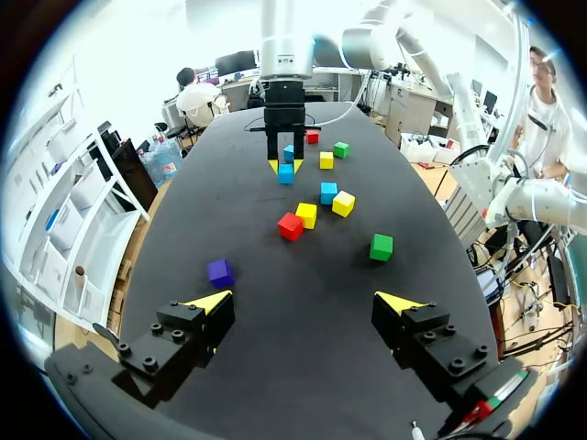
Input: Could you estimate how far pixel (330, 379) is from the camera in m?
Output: 0.18 m.
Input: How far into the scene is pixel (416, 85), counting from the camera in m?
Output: 1.66 m.
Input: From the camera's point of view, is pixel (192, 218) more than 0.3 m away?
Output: Yes.
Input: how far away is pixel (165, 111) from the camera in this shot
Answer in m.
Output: 1.95 m.
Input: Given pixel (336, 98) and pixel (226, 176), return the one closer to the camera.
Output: Pixel (226, 176).
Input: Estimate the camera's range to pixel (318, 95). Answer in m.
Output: 2.44 m.
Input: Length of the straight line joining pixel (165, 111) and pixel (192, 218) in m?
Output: 2.92 m.
